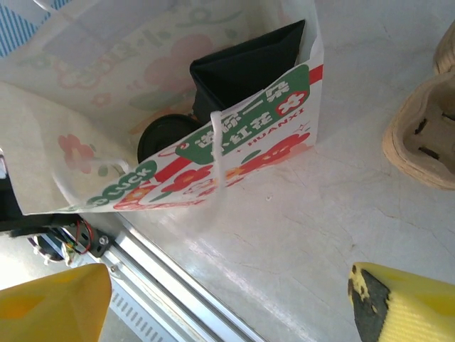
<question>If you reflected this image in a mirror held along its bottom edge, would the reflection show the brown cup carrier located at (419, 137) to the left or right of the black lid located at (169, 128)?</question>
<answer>Right.</answer>
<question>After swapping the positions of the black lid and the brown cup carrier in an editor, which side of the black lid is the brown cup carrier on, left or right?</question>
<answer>Left.</answer>
